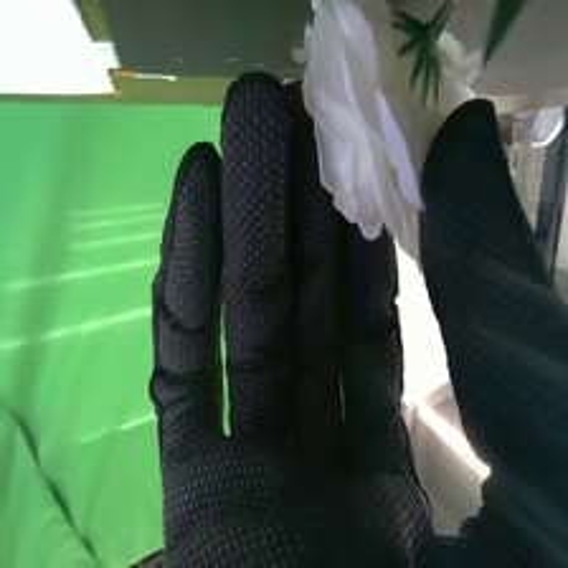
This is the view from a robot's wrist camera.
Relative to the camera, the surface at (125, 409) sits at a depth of 42.1 in.
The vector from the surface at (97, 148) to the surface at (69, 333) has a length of 14.2 in.
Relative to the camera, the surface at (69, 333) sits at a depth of 37.6 in.
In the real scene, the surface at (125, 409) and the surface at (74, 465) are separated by 7.3 in, point to point.
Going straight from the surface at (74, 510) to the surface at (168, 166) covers 30.6 in.
